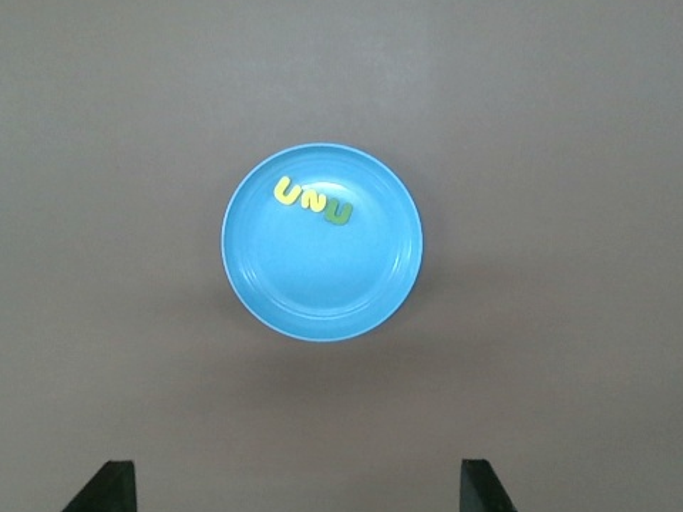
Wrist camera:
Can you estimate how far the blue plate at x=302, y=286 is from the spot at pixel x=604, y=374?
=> 33.7 cm
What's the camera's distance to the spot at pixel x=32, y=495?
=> 61.7 cm
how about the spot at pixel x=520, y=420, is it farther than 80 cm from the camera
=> no
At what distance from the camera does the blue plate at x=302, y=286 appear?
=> 56.7 cm
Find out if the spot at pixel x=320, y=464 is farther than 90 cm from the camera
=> no
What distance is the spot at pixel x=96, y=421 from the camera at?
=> 60.1 cm
